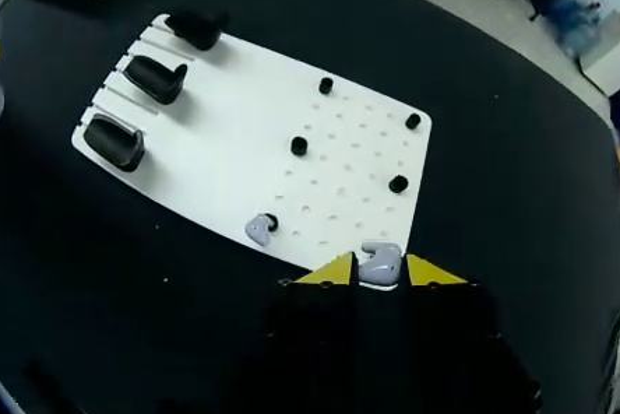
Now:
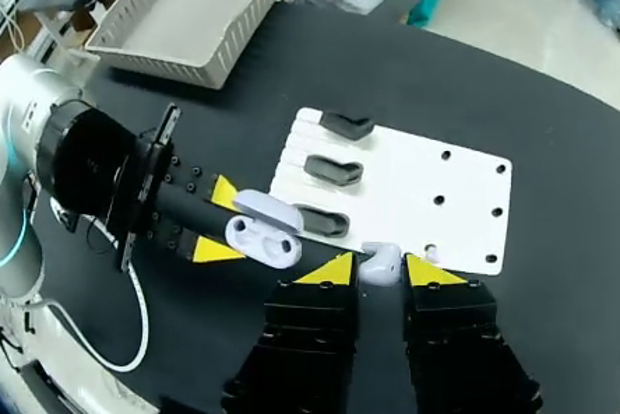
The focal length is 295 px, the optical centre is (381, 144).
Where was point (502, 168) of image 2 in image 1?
[414, 120]
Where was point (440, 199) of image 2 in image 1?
[301, 144]
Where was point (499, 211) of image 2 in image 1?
[402, 182]
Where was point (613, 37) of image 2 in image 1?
[572, 66]
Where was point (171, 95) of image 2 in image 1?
[59, 6]
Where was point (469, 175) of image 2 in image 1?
[360, 121]
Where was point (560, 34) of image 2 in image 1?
hidden
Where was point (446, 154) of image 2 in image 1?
[325, 84]
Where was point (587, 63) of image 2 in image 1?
hidden
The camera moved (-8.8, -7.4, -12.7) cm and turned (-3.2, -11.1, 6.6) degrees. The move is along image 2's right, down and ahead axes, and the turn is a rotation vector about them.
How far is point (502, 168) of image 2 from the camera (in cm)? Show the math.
Match in image 1: (414, 120)
Lens distortion: too large to triangulate
Depth ≈ 37.4 cm
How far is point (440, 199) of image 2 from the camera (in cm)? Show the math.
Match in image 1: (301, 144)
Lens distortion: small
Without the rotation = (301, 144) rotated by (3.2, 11.1, -6.6) degrees = (359, 133)
Disparity in x = 359 - 440 = -81 px
Pixels from centre = 359 - 381 = -22 px
Depth = (focal length × move right - pixels from centre × move ahead) / disparity = (295 × (-8.8) - (-22) × (-12.7)) / (-81) = (-2596 - 279.4) / (-81) = -2875.4 / (-81) = 35.5 cm
